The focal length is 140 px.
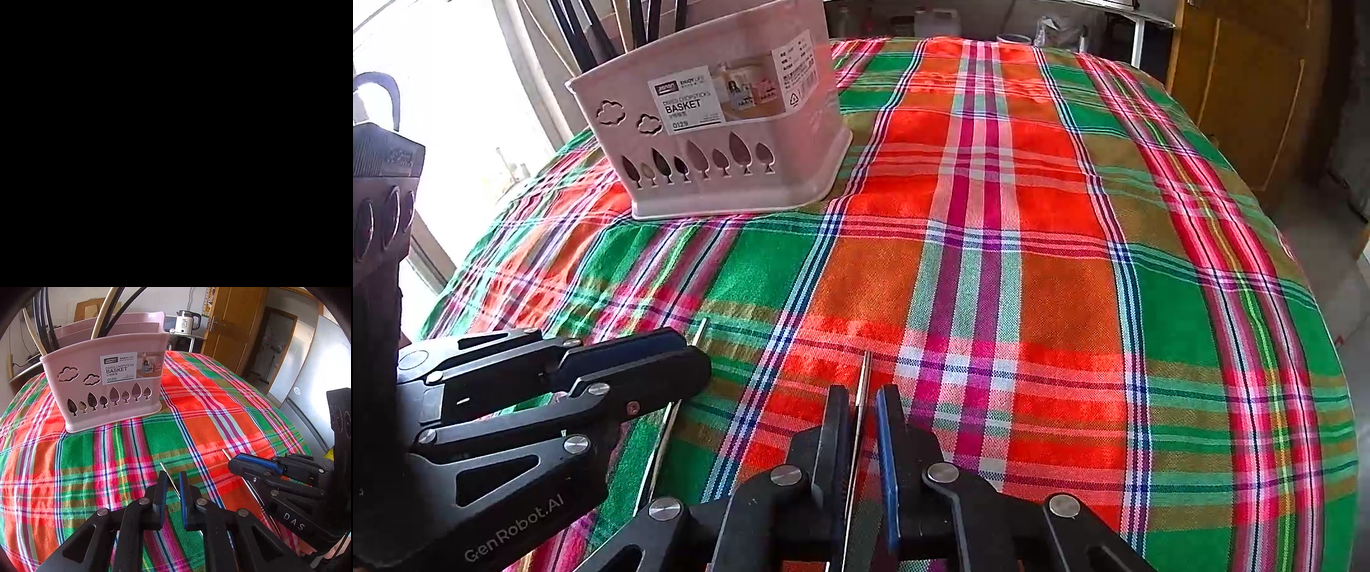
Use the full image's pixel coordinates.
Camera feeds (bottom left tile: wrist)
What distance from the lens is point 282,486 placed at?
0.256 feet

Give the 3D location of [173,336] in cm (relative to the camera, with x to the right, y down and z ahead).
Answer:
(-0.8, -112.5, 114.9)

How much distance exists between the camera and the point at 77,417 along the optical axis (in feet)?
0.45

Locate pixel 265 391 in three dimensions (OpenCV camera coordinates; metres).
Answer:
(1.938, -1.030, 2.246)

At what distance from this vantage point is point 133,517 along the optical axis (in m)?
0.06

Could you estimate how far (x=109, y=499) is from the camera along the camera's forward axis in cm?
10.4

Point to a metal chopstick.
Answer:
(170, 477)

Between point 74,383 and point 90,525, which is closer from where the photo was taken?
point 90,525

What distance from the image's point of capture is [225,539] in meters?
0.05

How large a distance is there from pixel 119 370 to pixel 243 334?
5.473 feet

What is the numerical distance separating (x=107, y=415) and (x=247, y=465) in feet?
0.57

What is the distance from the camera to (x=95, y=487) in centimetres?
10.8

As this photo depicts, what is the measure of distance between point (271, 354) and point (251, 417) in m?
3.95

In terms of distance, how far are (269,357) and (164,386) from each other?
3913mm

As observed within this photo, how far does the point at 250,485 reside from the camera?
0.431 feet

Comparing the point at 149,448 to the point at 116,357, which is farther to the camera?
the point at 149,448

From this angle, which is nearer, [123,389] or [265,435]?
[123,389]

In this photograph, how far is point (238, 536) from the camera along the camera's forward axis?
5.1 centimetres
